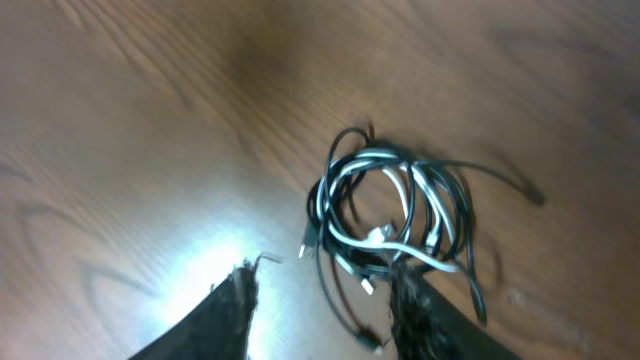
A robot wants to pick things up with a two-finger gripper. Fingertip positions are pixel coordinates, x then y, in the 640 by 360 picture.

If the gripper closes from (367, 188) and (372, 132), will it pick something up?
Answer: Yes

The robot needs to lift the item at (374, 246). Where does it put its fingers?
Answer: [[387, 204], [408, 277]]

